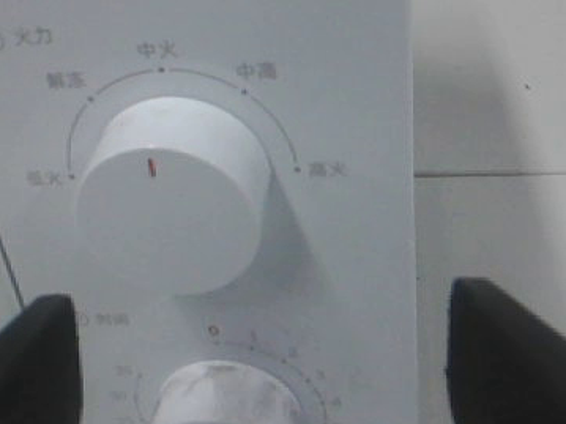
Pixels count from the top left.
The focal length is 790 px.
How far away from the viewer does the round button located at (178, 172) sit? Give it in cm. Roughly 13.9 centimetres from the viewpoint.
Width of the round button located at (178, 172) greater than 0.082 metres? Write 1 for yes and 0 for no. 0
